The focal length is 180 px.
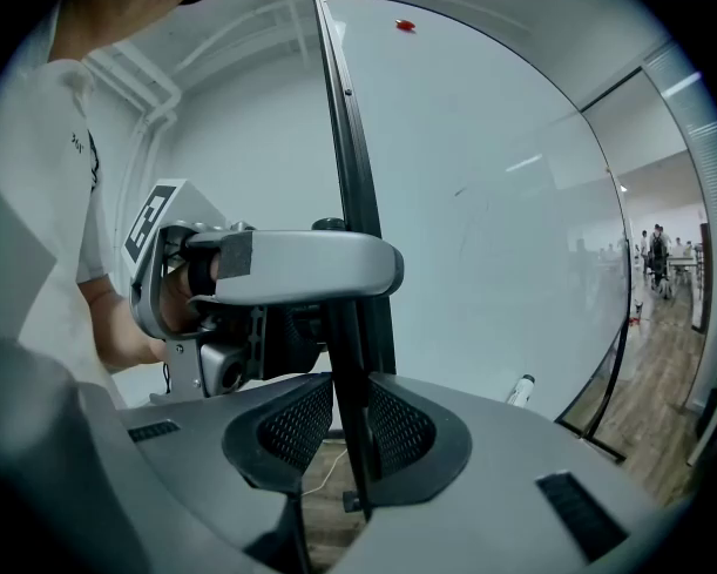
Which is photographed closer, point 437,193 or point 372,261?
point 372,261

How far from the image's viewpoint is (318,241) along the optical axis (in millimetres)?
70

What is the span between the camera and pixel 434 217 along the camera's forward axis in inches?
12.78

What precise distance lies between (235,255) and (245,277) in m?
0.012

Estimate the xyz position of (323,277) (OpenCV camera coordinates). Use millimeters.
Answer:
(-14, -4, 69)

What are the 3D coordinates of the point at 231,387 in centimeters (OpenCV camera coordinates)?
(-8.2, 6.7, 9.1)

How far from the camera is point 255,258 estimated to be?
0.223 feet

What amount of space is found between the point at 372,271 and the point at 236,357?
10.2cm

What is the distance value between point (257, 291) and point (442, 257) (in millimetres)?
339

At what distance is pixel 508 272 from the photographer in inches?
12.42

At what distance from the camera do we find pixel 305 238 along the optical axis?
7.0cm

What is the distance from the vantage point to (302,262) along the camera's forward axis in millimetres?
70

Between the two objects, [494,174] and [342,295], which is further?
[494,174]

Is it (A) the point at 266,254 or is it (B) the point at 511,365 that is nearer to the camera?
(A) the point at 266,254

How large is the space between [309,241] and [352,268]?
0.021 meters

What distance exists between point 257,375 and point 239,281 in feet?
0.304

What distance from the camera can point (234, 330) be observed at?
11.3 cm

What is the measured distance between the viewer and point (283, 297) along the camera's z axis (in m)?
0.069

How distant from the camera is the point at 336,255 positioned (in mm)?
70

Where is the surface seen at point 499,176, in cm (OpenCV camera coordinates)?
(31.8, -24.5, 29.6)

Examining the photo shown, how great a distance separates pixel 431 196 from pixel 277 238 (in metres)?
0.353
